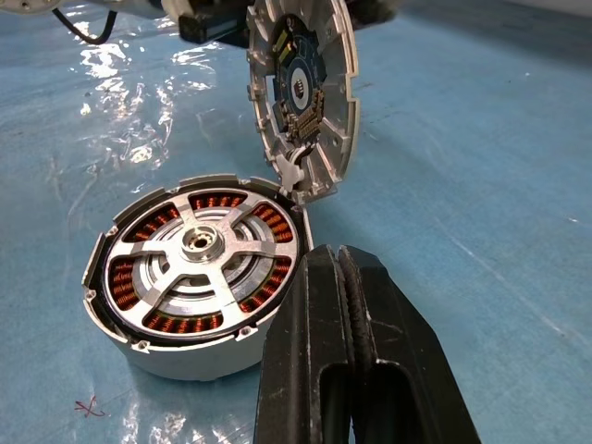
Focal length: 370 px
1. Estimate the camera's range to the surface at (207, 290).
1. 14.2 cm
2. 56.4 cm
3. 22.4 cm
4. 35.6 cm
1.
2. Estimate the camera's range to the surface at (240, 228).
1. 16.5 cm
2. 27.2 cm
1.
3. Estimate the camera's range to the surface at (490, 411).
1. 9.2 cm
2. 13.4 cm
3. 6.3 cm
2.
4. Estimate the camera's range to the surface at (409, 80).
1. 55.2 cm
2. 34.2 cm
2.
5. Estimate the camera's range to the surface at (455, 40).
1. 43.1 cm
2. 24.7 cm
1.
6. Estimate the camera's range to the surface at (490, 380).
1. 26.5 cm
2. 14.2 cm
2.
